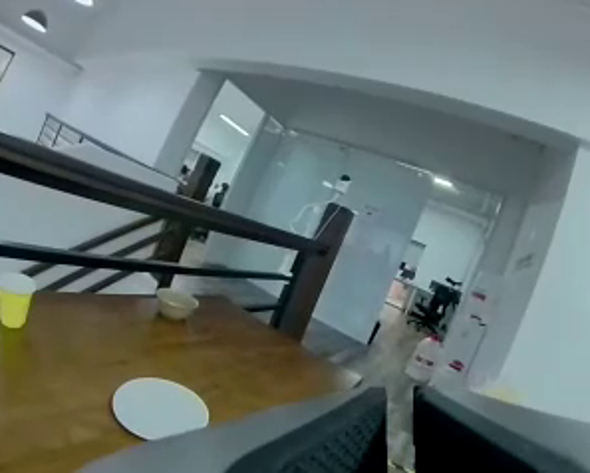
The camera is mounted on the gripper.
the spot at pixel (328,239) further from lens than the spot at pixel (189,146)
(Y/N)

N.

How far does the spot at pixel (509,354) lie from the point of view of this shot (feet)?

4.2 feet.

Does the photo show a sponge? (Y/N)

N.

